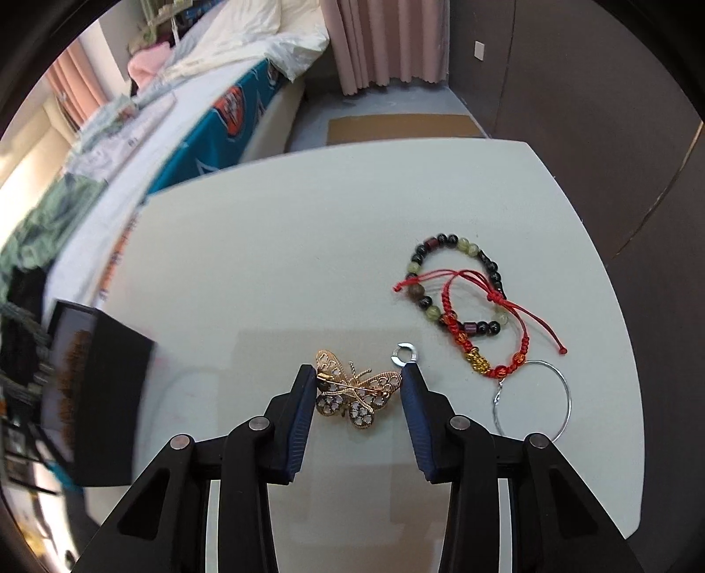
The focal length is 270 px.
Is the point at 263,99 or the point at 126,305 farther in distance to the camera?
the point at 263,99

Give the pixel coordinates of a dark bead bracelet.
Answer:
[458, 282]

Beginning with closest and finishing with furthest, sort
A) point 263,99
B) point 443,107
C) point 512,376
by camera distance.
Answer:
point 512,376
point 263,99
point 443,107

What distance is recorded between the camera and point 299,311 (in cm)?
16.2

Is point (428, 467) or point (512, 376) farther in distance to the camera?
point (512, 376)

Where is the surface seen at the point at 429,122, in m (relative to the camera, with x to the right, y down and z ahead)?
(0.336, -0.832, 1.012)

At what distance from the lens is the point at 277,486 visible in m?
0.117

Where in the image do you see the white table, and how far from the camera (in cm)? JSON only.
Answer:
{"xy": [273, 273], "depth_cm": 17.6}

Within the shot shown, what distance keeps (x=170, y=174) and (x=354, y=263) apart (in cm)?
34.9

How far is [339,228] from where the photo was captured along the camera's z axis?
18.5cm

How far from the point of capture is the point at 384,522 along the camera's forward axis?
104mm

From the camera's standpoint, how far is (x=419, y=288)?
0.154m

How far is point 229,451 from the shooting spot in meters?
0.063

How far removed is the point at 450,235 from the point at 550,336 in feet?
0.298

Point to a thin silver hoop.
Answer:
(533,401)

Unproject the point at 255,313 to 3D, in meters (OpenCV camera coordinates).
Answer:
(-0.064, 0.006, 0.164)

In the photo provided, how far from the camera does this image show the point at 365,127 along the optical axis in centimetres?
102.5

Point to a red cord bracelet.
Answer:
[480,335]

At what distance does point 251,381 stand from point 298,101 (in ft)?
4.346

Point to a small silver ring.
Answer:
(406,354)

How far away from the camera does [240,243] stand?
19.2 cm

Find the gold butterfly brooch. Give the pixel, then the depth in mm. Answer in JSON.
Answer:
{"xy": [355, 392], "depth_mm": 125}

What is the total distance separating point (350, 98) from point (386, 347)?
1559 mm
